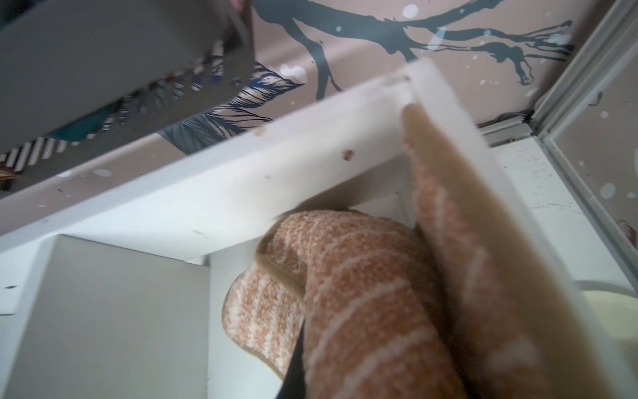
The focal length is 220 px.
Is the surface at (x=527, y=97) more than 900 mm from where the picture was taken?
No.
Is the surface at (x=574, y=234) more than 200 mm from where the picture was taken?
Yes.
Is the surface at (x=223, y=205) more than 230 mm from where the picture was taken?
No.
